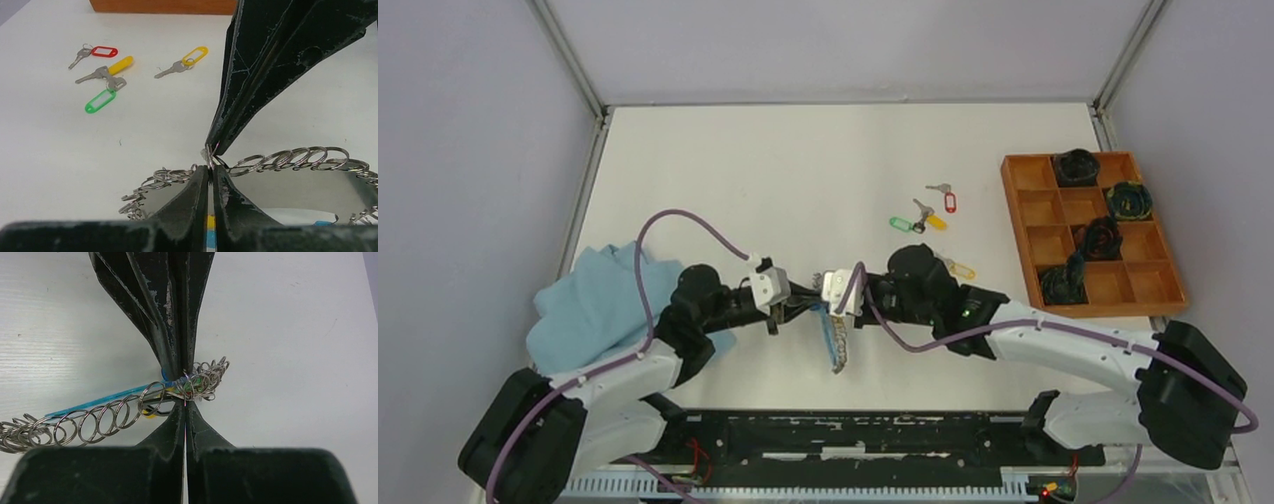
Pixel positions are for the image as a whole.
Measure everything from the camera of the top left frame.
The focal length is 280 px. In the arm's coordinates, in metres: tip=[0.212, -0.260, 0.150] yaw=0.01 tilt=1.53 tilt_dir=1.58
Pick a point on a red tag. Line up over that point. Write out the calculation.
Red tag: at (102, 51)
Where the gripper would land: (234, 242)
Error right in the picture ≈ -0.200 m
Error up in the picture ≈ 0.313 m
Picture right, in the arm's axes = (cos(yaw), sin(yaw)) = (cos(0.01), sin(0.01)) = (1.000, 0.010)
Picture up, in the arm's axes = (-sin(yaw), cos(yaw)) = (-0.010, 1.000)
Move = error right × picture right + error up × picture up = -0.200 × (1.000, 0.010) + 0.313 × (-0.010, 1.000) = (-0.203, 0.311) m
New position = tip + move = (0.212, -0.260) + (-0.203, 0.311) = (0.009, 0.051) m
Length of the move = √((-0.203)² + 0.311²) = 0.371 m
Lined up to begin with (within 0.02 m)? 0.371 ≥ 0.02, so no
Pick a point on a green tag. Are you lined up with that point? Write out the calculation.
Green tag: at (99, 99)
Where the gripper would land: (234, 242)
Error right in the picture ≈ -0.178 m
Error up in the picture ≈ 0.201 m
Picture right, in the arm's axes = (cos(yaw), sin(yaw)) = (cos(0.01), sin(0.01)) = (1.000, 0.010)
Picture up, in the arm's axes = (-sin(yaw), cos(yaw)) = (-0.010, 1.000)
Move = error right × picture right + error up × picture up = -0.178 × (1.000, 0.010) + 0.201 × (-0.010, 1.000) = (-0.180, 0.199) m
New position = tip + move = (0.212, -0.260) + (-0.180, 0.199) = (0.032, -0.061) m
Length of the move = √((-0.180)² + 0.199²) = 0.268 m
Lined up (within 0.02 m)? 0.268 ≥ 0.02, so no
